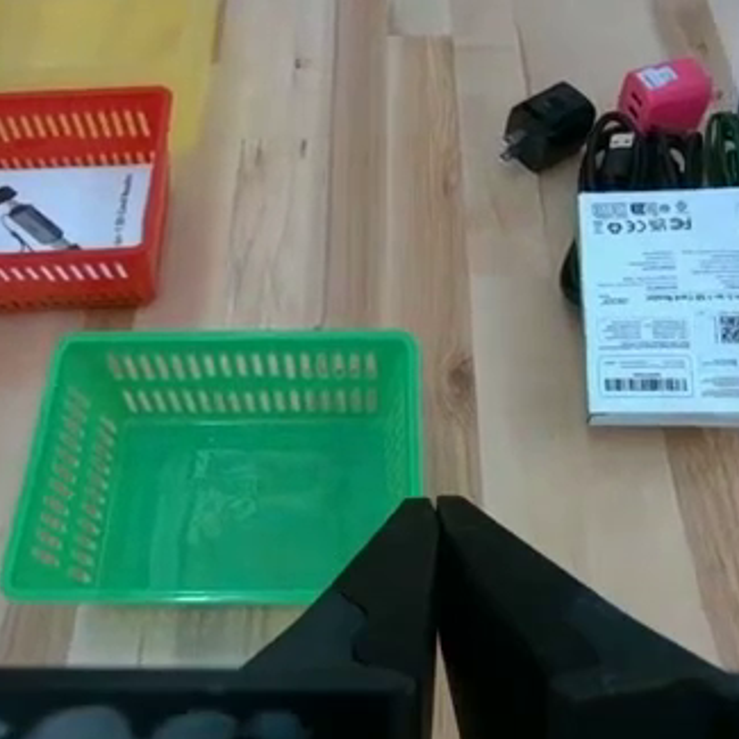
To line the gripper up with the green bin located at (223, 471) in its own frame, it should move 8.0 cm to the left and 9.0 cm down.
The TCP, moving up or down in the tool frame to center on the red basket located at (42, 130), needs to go 5.9 cm up.
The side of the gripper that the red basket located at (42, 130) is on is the left.
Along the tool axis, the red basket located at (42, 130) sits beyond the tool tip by 32.0 cm.
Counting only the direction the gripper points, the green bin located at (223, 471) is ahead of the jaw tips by 21.2 cm.
